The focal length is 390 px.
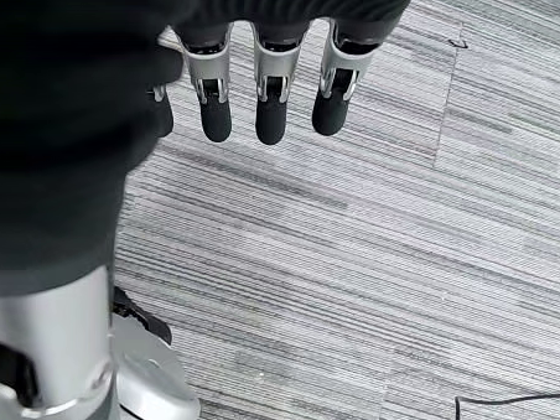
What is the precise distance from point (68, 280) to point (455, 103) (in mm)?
740

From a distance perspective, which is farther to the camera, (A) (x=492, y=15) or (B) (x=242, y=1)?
(A) (x=492, y=15)

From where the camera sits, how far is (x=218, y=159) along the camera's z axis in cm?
59.8

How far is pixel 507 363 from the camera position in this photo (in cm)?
62.2

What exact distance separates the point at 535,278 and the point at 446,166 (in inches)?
8.91

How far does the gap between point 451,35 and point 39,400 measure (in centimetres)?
80.9

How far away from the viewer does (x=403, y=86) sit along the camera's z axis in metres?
0.685

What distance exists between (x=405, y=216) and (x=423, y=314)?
0.152 meters

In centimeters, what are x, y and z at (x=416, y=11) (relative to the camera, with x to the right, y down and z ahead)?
(23.3, -34.0, 71.9)

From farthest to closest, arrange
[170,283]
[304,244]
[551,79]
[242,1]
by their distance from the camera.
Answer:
[551,79]
[304,244]
[170,283]
[242,1]

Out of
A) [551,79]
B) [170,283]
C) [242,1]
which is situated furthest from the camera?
[551,79]

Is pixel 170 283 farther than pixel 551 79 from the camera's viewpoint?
No

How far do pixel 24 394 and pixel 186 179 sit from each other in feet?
1.728

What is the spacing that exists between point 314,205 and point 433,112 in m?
0.264

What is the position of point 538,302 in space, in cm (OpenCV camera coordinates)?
(40.7, 14.9, 65.4)

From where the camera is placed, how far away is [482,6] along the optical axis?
2.453 ft

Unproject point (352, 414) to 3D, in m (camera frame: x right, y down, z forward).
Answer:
(0.103, 0.293, 0.558)

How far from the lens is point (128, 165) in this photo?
0.211 ft

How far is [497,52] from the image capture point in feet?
2.412

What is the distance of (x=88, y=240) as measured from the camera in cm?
6.3

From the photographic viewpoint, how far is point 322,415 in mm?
548

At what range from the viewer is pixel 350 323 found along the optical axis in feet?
1.915
